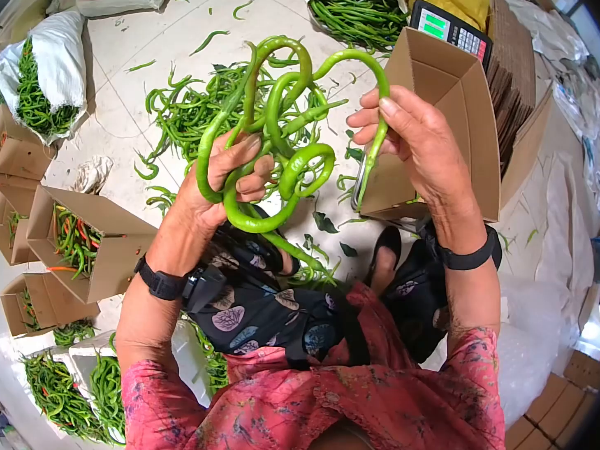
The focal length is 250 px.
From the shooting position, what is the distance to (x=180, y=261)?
0.270m

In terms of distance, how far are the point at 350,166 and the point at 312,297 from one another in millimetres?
436

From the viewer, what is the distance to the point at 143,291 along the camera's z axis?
255mm

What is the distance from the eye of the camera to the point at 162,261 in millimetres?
258

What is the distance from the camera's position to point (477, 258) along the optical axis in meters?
0.229

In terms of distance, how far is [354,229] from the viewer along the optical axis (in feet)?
2.513

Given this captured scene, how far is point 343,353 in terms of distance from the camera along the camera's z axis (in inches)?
14.37

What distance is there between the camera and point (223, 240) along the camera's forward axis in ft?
1.223

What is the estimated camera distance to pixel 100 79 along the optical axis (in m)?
0.772

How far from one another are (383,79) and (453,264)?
0.690 feet

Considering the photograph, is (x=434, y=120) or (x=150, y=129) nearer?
(x=434, y=120)

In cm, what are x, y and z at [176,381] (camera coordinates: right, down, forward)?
(-14.3, 19.9, 24.2)

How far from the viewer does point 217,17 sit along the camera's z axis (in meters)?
0.771

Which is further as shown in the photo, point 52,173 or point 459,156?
point 52,173

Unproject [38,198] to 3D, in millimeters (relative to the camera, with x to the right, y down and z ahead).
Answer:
(-733, -66, 425)

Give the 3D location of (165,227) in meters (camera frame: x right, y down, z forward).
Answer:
(-0.149, 0.004, 0.255)

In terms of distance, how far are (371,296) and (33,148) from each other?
1.438 metres

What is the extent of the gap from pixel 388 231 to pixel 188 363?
2.417ft

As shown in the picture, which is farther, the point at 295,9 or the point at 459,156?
the point at 295,9

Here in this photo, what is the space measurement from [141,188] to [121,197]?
0.313ft

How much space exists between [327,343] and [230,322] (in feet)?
0.535
